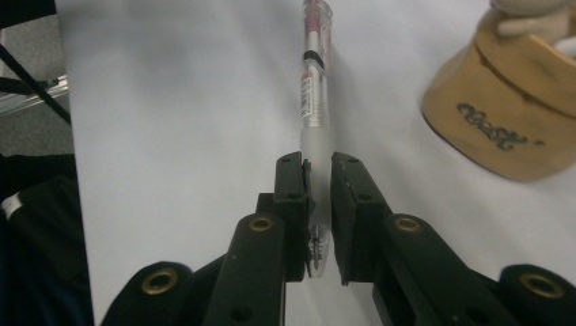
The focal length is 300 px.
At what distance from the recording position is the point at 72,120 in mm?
212

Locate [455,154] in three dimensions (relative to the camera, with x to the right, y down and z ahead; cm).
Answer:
(10.0, -0.5, 17.5)

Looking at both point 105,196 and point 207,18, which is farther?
point 207,18

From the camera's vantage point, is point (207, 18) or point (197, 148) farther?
point (207, 18)

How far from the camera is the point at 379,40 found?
0.221 metres

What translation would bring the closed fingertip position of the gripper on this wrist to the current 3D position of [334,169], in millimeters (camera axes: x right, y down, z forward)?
(6, -5, -20)

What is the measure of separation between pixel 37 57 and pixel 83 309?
1.336 metres

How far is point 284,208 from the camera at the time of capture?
0.076 m

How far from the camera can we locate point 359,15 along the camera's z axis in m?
0.235

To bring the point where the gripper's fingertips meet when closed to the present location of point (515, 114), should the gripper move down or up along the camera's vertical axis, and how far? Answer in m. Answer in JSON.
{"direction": "up", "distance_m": 0.028}

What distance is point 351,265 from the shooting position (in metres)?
0.078

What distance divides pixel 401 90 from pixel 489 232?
101 millimetres

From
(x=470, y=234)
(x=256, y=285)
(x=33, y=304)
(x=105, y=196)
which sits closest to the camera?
(x=256, y=285)

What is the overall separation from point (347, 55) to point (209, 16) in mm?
122

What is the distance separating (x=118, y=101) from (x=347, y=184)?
0.199 m

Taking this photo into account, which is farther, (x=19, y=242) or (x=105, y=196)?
(x=19, y=242)

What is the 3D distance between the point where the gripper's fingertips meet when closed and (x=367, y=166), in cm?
7.5

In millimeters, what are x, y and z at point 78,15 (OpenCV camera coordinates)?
(-189, -133, 264)

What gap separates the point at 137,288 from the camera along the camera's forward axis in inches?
2.13

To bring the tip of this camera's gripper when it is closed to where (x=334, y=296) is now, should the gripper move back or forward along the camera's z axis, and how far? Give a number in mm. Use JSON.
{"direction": "forward", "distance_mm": 34}

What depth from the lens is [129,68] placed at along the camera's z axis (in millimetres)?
229

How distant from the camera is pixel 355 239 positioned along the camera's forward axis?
75 millimetres

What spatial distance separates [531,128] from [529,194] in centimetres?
5.2

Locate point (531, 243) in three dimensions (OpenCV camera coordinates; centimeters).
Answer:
(12.5, 4.1, 14.9)

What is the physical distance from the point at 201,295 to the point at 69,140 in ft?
3.864

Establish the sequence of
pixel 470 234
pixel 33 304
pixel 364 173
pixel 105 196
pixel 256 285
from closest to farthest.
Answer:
1. pixel 256 285
2. pixel 364 173
3. pixel 470 234
4. pixel 105 196
5. pixel 33 304

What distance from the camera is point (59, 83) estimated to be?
3.410ft
